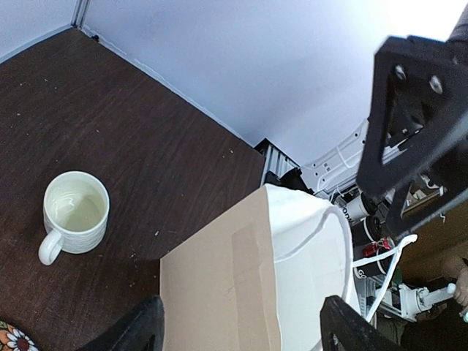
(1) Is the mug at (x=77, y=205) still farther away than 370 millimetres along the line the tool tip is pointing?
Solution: no
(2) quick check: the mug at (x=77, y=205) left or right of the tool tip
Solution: left
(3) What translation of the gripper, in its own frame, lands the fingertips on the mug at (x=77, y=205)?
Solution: 260 millimetres to the left, 80 millimetres down, 219 millimetres forward
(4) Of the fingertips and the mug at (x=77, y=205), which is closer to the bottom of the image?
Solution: the fingertips
